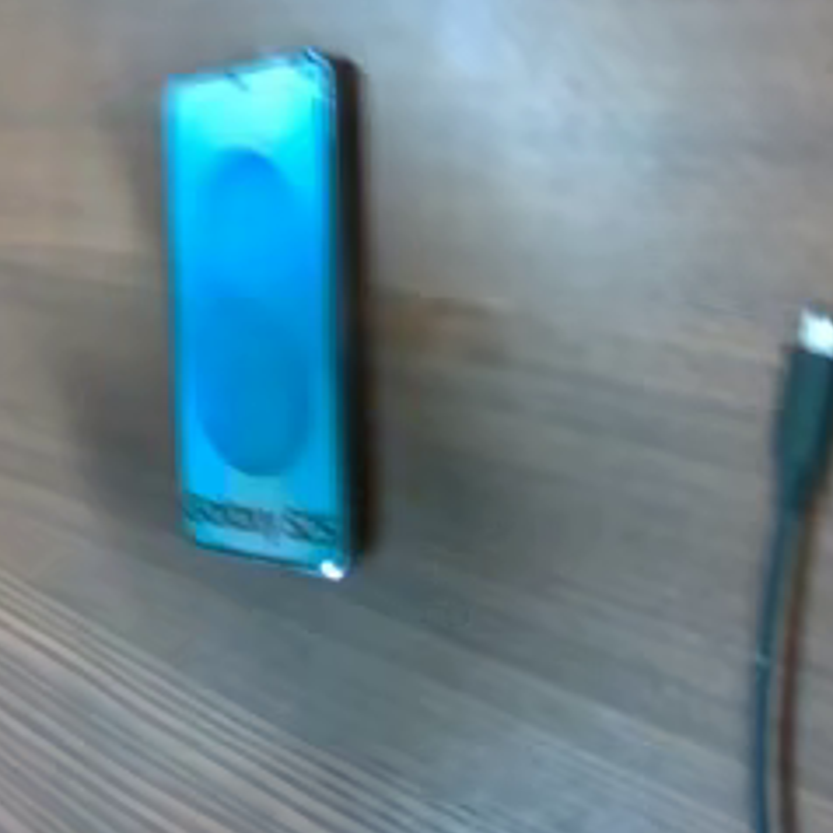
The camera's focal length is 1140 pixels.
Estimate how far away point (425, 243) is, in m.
0.303
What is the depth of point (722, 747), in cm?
25.3
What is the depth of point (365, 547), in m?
0.317
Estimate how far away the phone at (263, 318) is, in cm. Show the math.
Real span ≈ 14.2 cm
Edge pixels: (257, 65), (269, 559)
Span in the image = √((269 − 257)² + (559 − 65)²) = 494 px
Depth = focal length × real span ÷ span in the image = 1140 × 14.2 ÷ 494 = 32.8 cm
